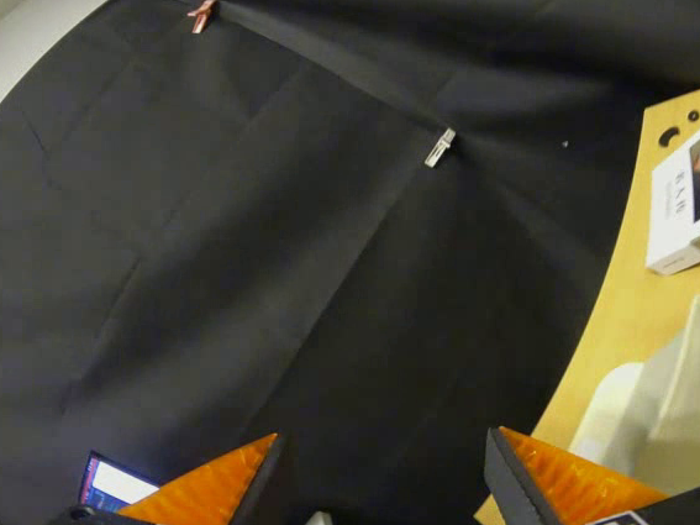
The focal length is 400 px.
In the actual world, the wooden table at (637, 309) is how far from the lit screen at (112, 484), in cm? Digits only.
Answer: 99.4
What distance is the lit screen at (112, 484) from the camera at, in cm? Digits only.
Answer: 60.2
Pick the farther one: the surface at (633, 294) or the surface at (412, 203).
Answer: surface at (412, 203)
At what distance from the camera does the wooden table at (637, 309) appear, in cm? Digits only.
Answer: 42.7
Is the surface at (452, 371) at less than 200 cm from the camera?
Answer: Yes
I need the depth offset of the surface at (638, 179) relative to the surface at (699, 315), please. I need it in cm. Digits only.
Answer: 34.8
